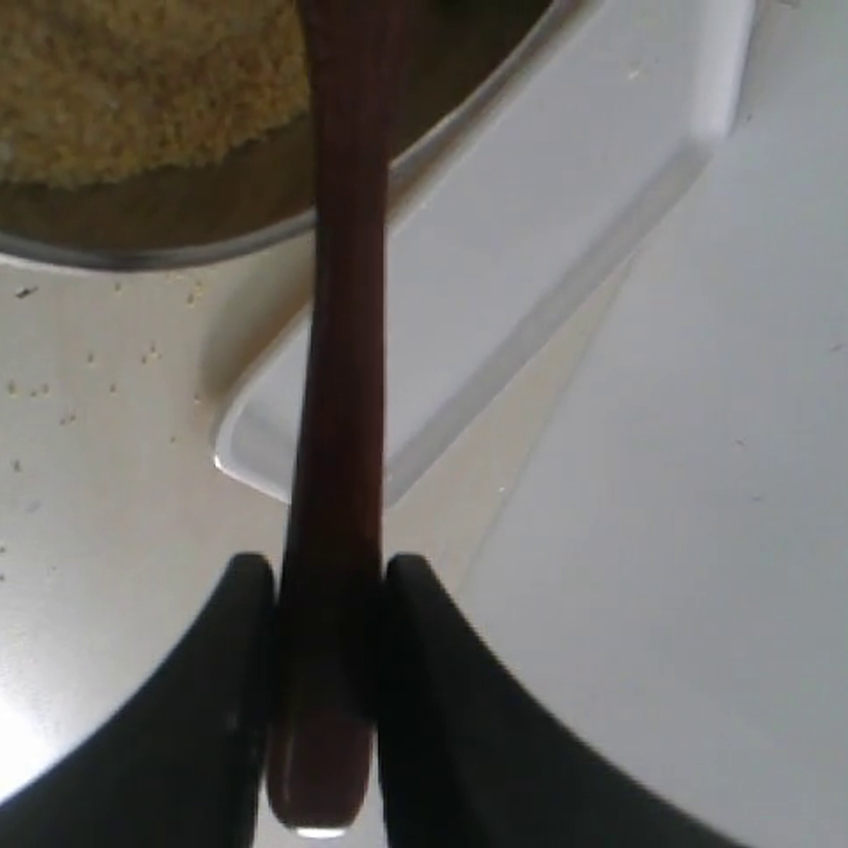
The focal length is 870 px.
Q: Suppose a hand passes sideways just in front of the lens, blocking the yellow millet at (50,92) later than the wooden spoon at (357,36). From which side, left or right, did it enter?
A: right
Q: One person says the yellow millet at (50,92) is left of the wooden spoon at (357,36) in the camera view; another says right. Which word did the mistaken person use: right or left?
A: right
